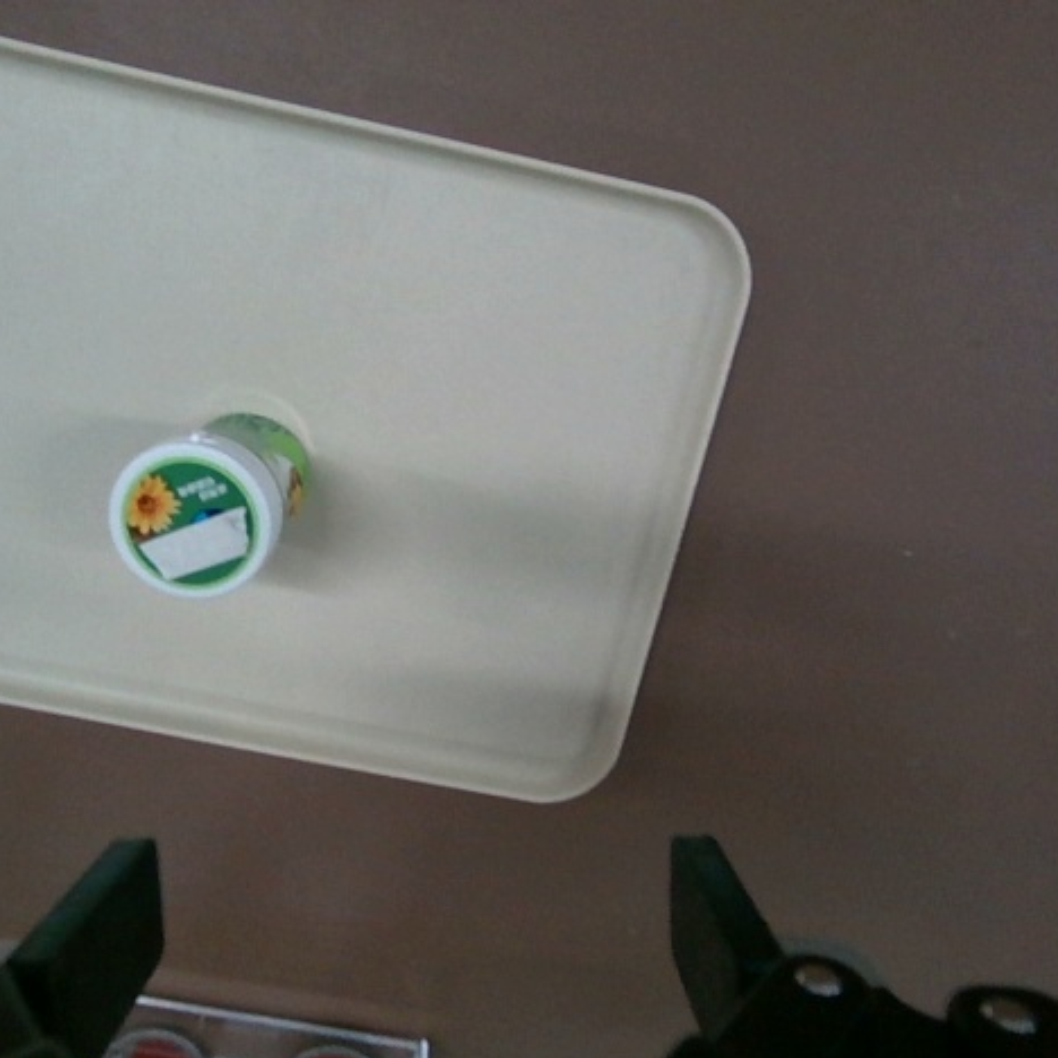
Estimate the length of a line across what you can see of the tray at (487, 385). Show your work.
Actual size ≈ 27.5 cm
Opposite edges: (120, 725), (265, 100)
Size in pixels = √((265 − 120)² + (725 − 100)²) = 642 px
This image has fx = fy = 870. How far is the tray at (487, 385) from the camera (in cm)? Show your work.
Depth = focal length × actual size ÷ size in pixels = 870 × 27.5 ÷ 642 = 37.3 cm
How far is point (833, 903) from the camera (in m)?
0.436
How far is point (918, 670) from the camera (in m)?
0.401
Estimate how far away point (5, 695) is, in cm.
39.6
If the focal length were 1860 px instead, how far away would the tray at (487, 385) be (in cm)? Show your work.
Depth = focal length × actual size ÷ size in pixels = 1860 × 27.5 ÷ 642 = 79.7 cm
